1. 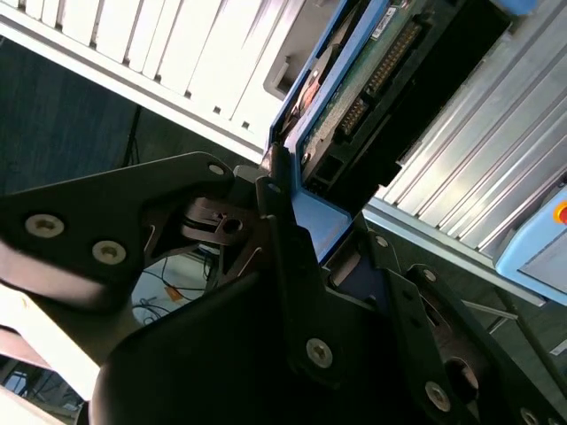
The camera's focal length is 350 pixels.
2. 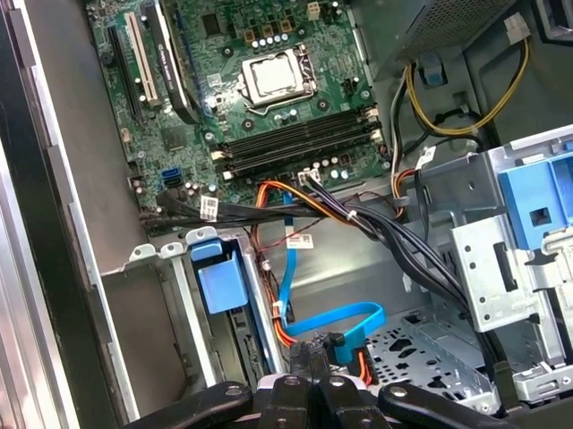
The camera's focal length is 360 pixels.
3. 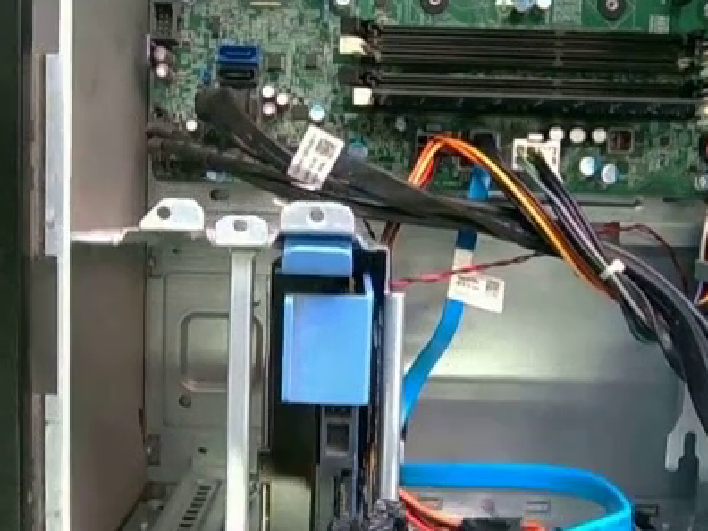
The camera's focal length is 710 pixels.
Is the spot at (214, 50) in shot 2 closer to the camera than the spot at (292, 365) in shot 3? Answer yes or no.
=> no
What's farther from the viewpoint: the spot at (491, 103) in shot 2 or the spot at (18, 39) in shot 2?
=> the spot at (491, 103) in shot 2
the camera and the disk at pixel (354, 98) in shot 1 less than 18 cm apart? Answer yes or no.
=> yes
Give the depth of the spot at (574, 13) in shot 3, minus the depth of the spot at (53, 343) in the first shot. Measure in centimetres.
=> 23.6 cm
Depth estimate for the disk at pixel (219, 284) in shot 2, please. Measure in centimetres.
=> approximately 19.9 cm
